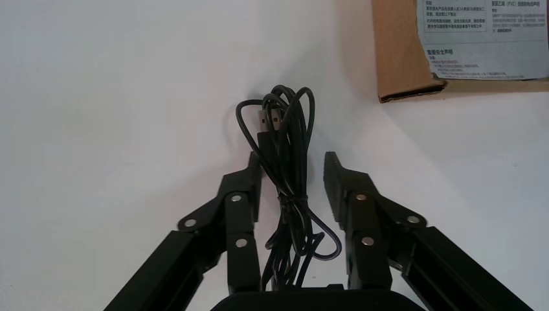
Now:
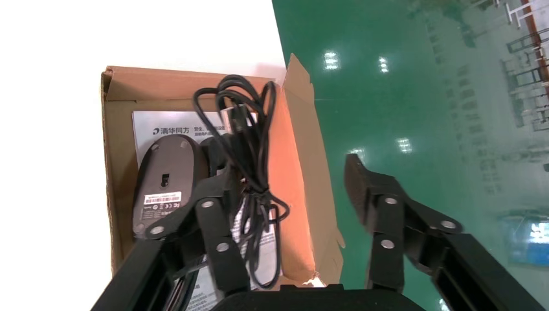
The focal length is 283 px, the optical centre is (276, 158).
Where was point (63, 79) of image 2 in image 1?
out of view
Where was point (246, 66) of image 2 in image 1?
out of view
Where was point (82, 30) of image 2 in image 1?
out of view
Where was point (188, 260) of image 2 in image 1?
on the gripper
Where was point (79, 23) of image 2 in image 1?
out of view
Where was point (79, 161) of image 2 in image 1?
out of view
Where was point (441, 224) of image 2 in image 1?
on the gripper
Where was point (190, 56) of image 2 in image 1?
out of view
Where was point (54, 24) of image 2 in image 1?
out of view
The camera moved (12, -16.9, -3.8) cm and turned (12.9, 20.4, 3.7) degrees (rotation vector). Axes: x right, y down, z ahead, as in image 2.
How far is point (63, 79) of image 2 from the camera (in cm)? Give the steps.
Same point in image 1: out of view, so can't triangulate
Depth ≈ 25.5 cm
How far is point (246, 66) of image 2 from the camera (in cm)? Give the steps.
Same point in image 1: out of view, so can't triangulate
Depth ≈ 38.6 cm
